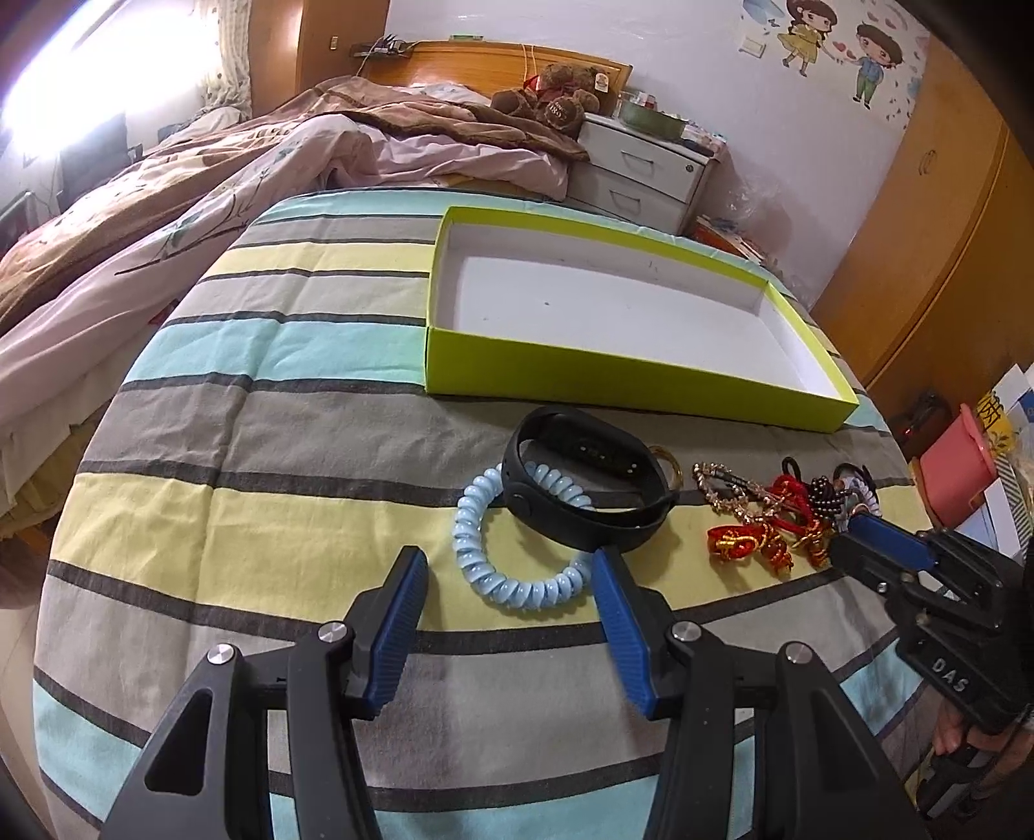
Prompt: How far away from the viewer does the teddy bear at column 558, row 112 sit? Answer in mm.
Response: The depth is 859 mm.

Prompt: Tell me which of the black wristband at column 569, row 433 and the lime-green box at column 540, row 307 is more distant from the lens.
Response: Looks like the lime-green box.

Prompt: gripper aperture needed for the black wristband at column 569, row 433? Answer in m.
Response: That'd be about 0.06 m.

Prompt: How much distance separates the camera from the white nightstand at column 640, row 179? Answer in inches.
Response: Maybe 37 in.

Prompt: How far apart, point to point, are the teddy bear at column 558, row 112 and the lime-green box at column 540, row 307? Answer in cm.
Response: Somewhere around 114 cm.

